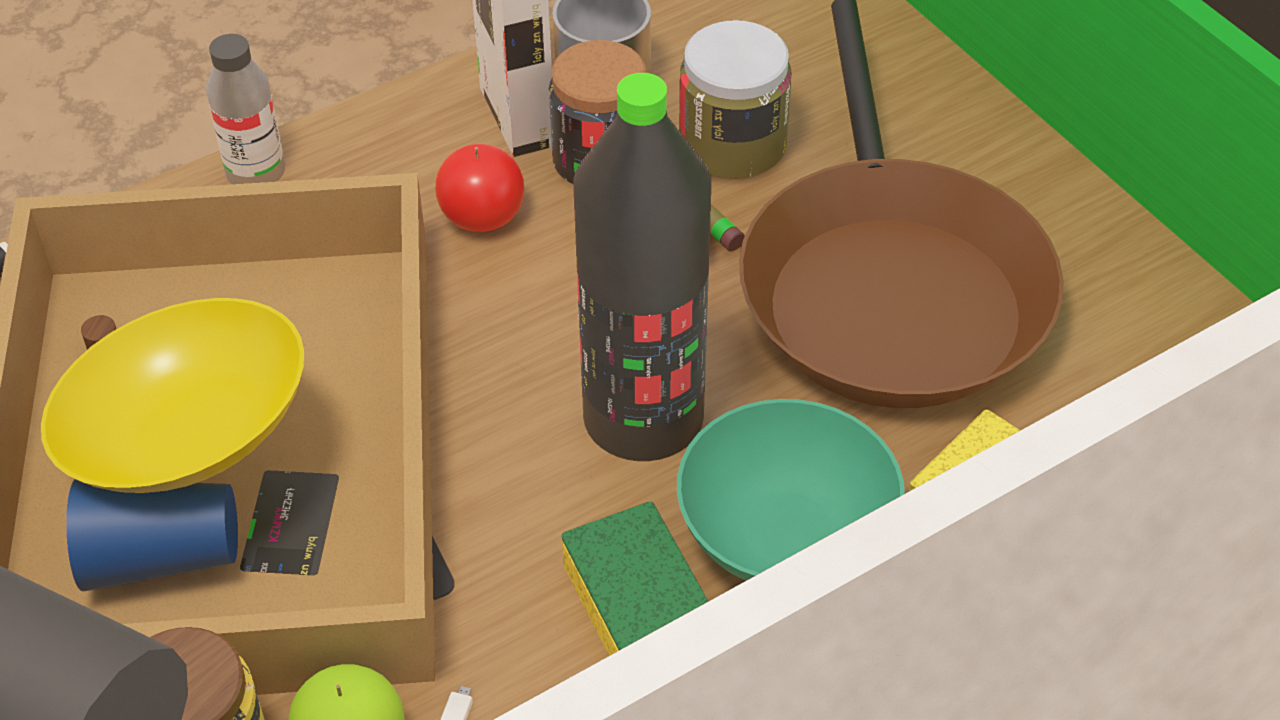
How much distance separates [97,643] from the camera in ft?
2.683

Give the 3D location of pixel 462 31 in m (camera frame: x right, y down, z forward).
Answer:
(-0.258, -0.477, 2.796)

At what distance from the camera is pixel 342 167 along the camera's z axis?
5.150 ft

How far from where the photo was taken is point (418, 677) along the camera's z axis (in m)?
1.249

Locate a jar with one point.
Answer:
[735,98]

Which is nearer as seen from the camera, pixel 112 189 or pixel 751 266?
pixel 751 266

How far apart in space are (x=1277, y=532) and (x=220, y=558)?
679 millimetres

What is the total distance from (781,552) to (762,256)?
0.259 metres

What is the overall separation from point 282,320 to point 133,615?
0.221m

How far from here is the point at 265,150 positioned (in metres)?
1.528

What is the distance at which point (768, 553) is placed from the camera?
4.312 ft

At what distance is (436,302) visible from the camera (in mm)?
1472

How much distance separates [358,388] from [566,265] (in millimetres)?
196

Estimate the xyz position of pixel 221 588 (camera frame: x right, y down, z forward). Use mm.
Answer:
(-282, 154, 1299)

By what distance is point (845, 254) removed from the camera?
4.914ft

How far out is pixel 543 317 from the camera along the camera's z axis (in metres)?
1.462

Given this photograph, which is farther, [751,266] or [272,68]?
[272,68]

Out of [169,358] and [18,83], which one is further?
[18,83]

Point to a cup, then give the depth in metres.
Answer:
(148, 532), 1.252 metres
